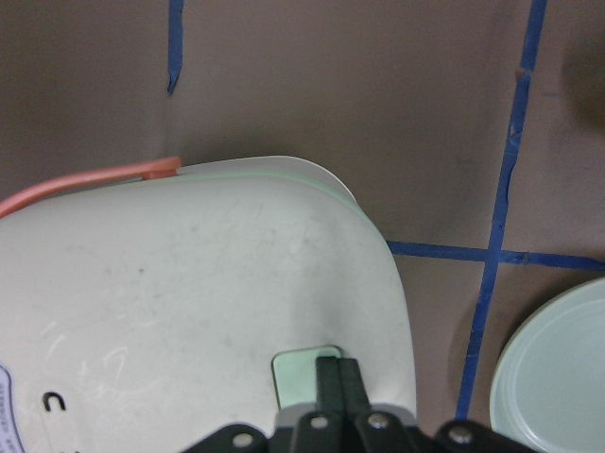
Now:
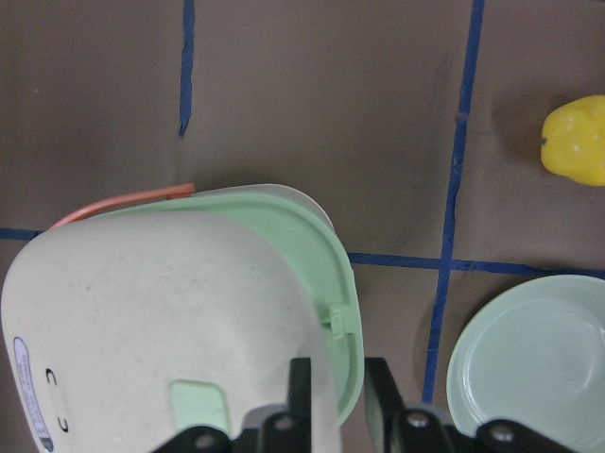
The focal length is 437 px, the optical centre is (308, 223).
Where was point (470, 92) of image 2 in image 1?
[536, 41]
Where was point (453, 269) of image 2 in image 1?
[502, 262]
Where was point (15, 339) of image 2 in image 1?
out of view
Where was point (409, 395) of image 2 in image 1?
[442, 408]
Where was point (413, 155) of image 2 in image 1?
[460, 121]
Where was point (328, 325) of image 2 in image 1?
hidden
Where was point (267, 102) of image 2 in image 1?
[279, 51]
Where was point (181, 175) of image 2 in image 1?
[171, 143]
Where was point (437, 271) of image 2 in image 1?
[482, 264]
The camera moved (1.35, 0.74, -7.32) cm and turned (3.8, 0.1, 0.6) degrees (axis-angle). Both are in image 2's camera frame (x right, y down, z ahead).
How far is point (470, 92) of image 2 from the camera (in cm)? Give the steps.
Match in image 1: (536, 41)
Lens distortion: small
Without the rotation = (536, 41) rotated by (-3.8, -0.1, -0.6) degrees = (528, 72)
Shift in x = 528 - 470 = 58 px
Pixels from centre = 528 - 308 = 220 px
Depth = (focal length * move right - pixels from centre * move ahead) / shift = (437 * 1.35 - 220 * (-7.32)) / 58 = (589.95 - (-1610.4)) / 58 = 2200.35 / 58 = 37.9 cm
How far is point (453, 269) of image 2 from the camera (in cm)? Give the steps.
Match in image 1: (502, 262)
Lens distortion: small
Without the rotation = (502, 262) rotated by (-3.8, -0.1, -0.6) degrees = (503, 289)
Shift in x = 503 - 453 = 50 px
Pixels from centre = 503 - 308 = 195 px
Depth = (focal length * move right - pixels from centre * move ahead) / shift = (437 * 1.35 - 195 * (-7.32)) / 50 = (589.95 - (-1427.4)) / 50 = 2017.35 / 50 = 40.3 cm
